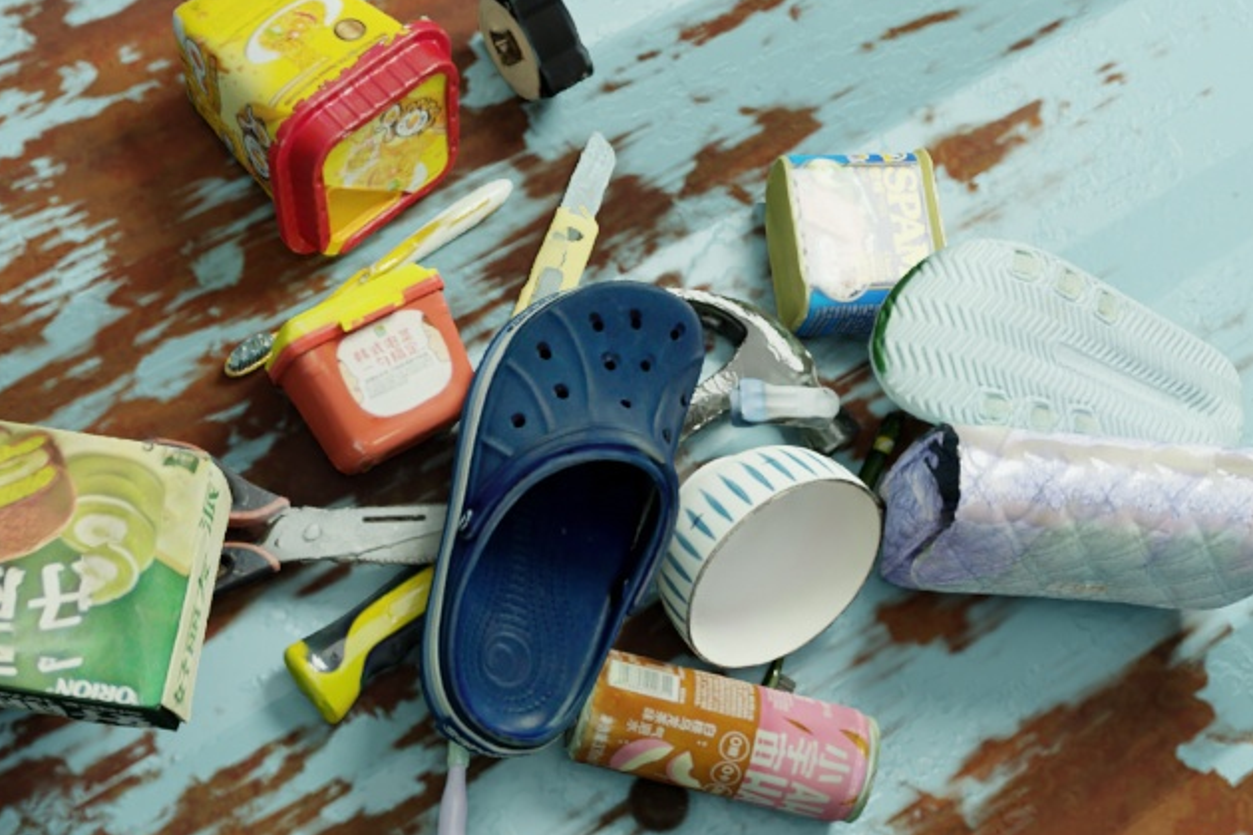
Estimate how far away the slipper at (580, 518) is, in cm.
86.0
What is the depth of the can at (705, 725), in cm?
89.6
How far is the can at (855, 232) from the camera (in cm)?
99.8
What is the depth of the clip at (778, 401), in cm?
94.7
